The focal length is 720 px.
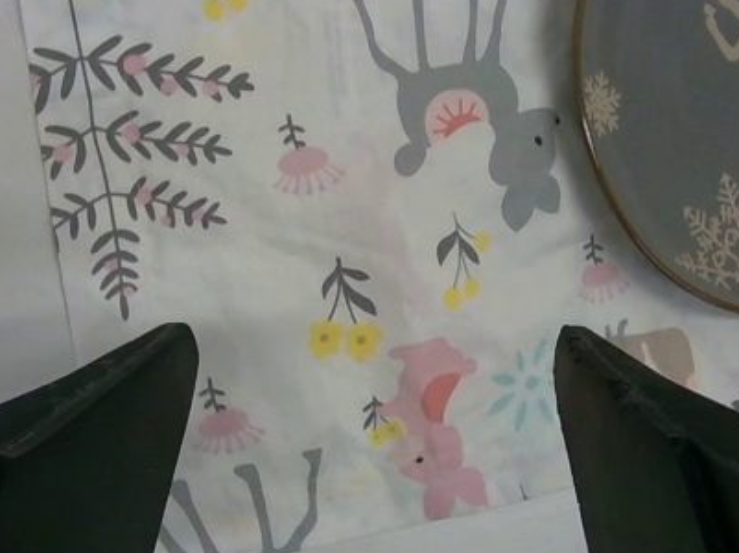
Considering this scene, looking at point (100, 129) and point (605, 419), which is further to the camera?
point (100, 129)

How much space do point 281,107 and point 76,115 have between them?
0.07 m

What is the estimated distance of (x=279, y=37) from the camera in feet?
0.84

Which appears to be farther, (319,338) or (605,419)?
(319,338)

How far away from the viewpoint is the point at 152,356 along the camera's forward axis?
0.13m

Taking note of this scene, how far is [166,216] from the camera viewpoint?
0.25m

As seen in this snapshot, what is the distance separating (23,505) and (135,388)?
35 millimetres

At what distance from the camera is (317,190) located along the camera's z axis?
264mm

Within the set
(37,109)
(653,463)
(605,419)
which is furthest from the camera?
(37,109)

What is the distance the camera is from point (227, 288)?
0.857 feet

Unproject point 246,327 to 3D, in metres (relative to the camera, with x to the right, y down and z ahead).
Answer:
(-0.045, 0.018, 0.264)

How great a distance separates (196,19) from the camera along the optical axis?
251 millimetres

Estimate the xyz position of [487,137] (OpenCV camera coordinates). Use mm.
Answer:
(46, -54, 278)

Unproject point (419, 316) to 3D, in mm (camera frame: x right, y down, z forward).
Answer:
(19, 15, 278)

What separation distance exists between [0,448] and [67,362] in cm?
17.6

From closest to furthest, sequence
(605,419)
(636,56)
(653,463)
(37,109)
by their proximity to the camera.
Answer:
(653,463), (605,419), (37,109), (636,56)

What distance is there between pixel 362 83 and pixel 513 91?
6.1 cm

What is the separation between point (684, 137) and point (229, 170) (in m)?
0.19

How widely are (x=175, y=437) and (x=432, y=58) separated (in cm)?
18.2

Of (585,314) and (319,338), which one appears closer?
(319,338)

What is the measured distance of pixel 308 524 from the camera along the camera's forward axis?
27.7cm

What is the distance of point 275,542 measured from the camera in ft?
0.90

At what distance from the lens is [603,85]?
0.28 meters
